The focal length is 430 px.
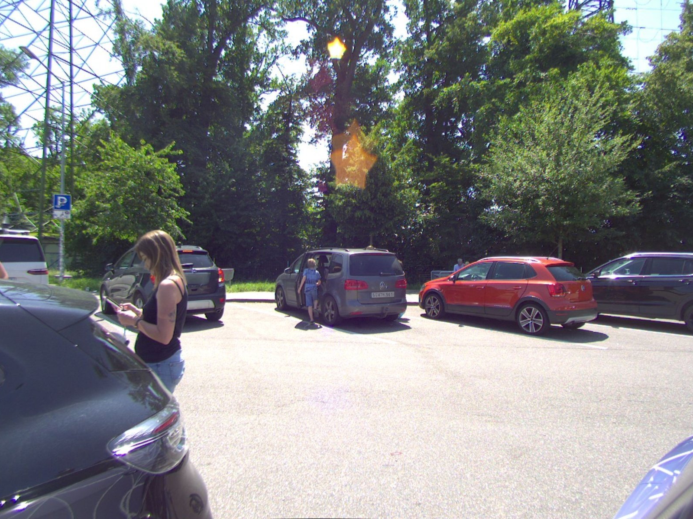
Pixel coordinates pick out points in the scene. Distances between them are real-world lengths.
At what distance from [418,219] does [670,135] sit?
1275cm

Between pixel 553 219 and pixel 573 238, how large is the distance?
552 centimetres

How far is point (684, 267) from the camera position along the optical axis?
9222mm

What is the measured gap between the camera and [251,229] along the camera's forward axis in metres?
32.3

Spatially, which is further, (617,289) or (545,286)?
(617,289)

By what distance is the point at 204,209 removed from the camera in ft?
85.3

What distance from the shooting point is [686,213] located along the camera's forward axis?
20.0 meters

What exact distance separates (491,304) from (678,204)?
54.0 feet

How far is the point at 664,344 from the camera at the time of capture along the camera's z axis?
7.62 m

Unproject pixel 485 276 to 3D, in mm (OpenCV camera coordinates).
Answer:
(2998, 349, 9545)

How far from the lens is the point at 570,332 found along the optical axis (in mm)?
8585

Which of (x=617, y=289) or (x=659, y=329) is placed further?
(x=617, y=289)

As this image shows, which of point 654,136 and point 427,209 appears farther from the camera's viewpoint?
point 427,209

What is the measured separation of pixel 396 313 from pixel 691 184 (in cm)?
1755

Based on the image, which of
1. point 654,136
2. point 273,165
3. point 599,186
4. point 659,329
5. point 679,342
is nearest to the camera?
point 679,342

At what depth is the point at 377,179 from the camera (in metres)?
18.7

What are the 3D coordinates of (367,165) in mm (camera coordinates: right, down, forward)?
(870, -3943, 18837)

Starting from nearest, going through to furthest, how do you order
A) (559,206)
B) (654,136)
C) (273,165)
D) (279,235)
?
(559,206), (654,136), (273,165), (279,235)

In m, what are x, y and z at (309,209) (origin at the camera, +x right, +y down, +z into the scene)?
(-2.74, -3.53, 31.66)

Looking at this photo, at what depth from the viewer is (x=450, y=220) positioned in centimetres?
2547

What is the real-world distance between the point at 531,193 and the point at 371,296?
12.6 meters

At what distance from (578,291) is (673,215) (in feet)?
67.2

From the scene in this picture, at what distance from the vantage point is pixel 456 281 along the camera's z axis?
10.0m
